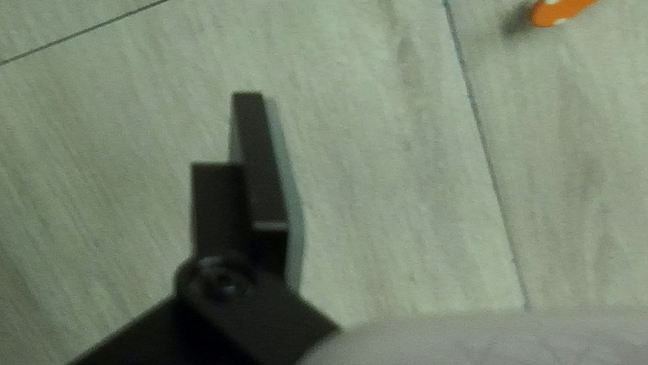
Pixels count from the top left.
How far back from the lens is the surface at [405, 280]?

0.473 m

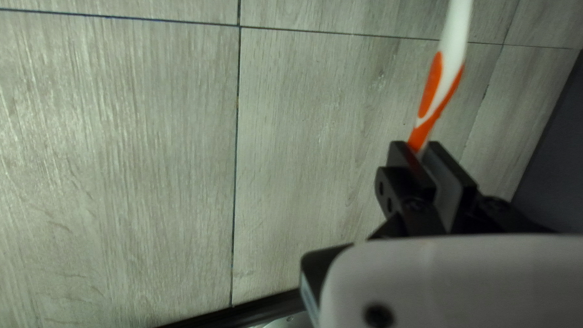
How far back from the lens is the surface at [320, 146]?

0.331 m

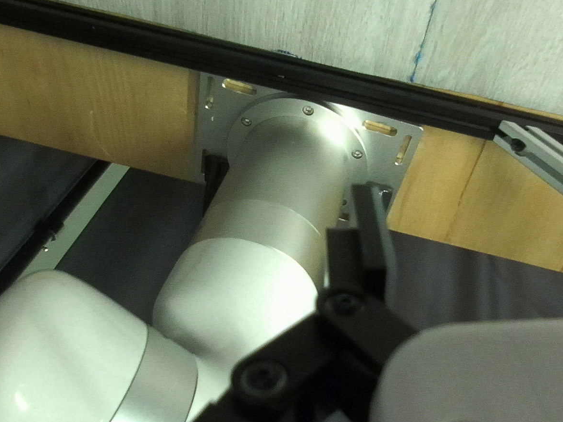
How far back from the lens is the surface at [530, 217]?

0.439 m

